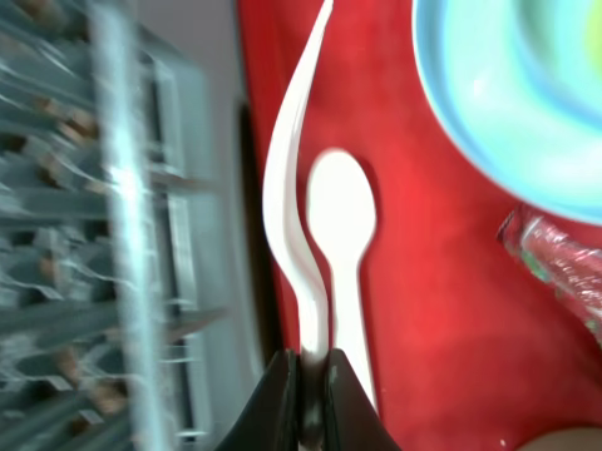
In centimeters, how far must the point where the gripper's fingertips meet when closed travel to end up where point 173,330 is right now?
6.8

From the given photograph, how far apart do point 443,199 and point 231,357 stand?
12.5cm

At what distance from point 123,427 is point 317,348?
0.187 meters

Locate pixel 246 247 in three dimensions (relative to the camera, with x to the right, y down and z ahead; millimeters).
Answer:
(-26, 10, 195)

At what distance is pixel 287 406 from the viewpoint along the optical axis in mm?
67

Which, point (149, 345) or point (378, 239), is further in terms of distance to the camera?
point (378, 239)

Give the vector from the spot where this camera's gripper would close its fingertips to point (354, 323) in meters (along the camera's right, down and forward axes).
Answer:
(0.025, 0.016, 0.111)

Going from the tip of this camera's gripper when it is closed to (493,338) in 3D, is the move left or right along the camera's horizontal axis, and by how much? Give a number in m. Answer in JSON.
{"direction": "right", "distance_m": 0.092}

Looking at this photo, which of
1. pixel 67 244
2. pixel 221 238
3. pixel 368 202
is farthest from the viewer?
pixel 67 244

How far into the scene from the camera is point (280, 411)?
65 mm

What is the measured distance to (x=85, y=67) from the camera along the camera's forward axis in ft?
0.733

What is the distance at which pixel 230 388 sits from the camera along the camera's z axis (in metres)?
0.172

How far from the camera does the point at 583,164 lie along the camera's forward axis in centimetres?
18.4

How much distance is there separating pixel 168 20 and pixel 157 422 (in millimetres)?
142

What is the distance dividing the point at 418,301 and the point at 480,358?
41 mm

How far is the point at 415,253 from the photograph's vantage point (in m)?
0.205

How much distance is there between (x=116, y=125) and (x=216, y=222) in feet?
0.197

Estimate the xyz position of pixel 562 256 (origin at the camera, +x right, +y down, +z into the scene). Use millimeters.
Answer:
(122, 14, 184)

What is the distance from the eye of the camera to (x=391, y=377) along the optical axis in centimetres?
20.9

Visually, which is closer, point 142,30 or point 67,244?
point 142,30

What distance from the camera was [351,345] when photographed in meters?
0.206

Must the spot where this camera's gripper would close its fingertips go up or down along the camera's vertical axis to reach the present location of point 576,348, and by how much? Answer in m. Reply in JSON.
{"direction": "down", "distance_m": 0.025}

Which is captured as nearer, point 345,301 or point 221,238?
point 221,238

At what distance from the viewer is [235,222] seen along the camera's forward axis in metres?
0.190

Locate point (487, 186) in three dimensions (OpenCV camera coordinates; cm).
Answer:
(9.2, -1.9, 19.6)

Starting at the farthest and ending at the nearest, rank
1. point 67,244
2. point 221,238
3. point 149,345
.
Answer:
1. point 67,244
2. point 221,238
3. point 149,345
